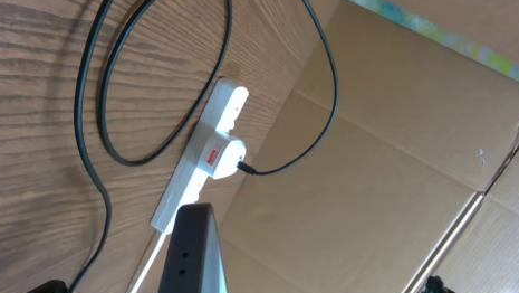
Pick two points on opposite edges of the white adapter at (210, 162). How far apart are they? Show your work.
True size ≈ 6.1 cm
Opposite edges: (185, 151), (232, 173)
Apparent size = √((232 − 185)² + (173 − 151)²) = 52 px
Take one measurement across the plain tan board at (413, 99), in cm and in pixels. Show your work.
True size ≈ 20.4 cm
Opposite edges: (392, 143), (440, 46)
Apparent size = √((440 − 392)² + (143 − 46)²) = 108 px
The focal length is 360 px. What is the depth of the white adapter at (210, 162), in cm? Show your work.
Depth = focal length × true size / apparent size = 360 × 6.1 / 52 = 42.2 cm
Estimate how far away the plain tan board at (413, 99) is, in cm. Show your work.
Depth = focal length × true size / apparent size = 360 × 20.4 / 108 = 68.0 cm
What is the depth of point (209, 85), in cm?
38.8
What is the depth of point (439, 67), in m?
0.698
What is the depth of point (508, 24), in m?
0.514
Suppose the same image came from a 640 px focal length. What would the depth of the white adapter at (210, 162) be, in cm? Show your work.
Depth = focal length × true size / apparent size = 640 × 6.1 / 52 = 75.1 cm
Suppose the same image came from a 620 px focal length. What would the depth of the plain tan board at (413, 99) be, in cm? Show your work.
Depth = focal length × true size / apparent size = 620 × 20.4 / 108 = 117.1 cm
